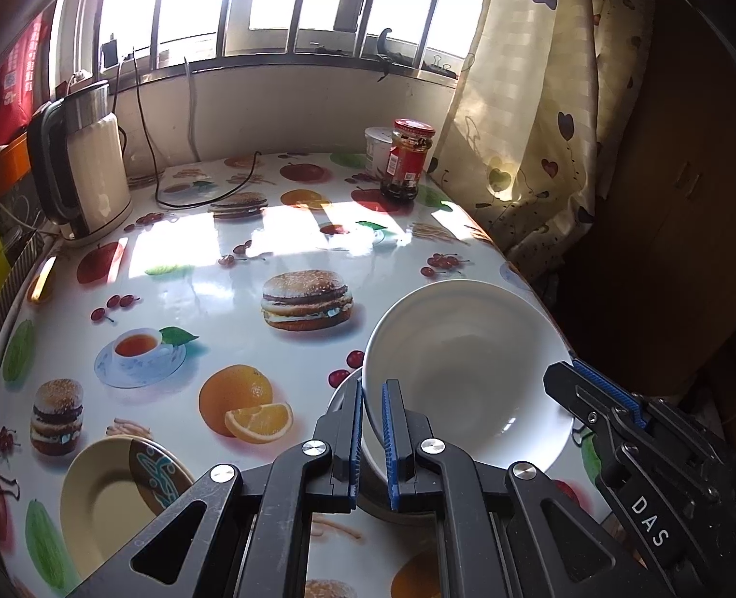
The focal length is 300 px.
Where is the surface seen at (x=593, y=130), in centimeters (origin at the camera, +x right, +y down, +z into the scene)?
(42.2, -32.6, 36.9)

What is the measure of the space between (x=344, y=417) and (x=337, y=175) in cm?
50.9

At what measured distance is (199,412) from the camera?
0.201m

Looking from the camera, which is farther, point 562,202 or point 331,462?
point 562,202

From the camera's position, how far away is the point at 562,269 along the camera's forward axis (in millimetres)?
847

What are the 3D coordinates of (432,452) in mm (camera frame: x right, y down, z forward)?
(18, 43, 73)

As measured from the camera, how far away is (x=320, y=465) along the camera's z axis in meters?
0.072

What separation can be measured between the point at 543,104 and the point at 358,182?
1.572 feet

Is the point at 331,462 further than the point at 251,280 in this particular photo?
No

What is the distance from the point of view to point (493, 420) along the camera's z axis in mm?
151

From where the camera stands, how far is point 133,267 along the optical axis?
285 mm

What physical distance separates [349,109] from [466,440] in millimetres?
643

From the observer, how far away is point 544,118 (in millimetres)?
501

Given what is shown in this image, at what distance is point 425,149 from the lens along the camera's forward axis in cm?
42.0

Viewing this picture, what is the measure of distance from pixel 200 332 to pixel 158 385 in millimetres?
68

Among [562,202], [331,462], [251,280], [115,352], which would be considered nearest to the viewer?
[331,462]

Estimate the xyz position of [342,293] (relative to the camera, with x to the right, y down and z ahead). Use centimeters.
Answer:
(-2.8, -0.5, 31.6)

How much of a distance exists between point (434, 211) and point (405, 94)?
0.326 meters

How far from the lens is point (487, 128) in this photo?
1.666 feet

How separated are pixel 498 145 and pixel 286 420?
60.2 centimetres

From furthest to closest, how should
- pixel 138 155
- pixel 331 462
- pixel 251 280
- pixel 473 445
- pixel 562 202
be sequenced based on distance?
1. pixel 562 202
2. pixel 138 155
3. pixel 251 280
4. pixel 473 445
5. pixel 331 462

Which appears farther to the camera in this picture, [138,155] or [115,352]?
[138,155]

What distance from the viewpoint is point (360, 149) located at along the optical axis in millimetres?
632
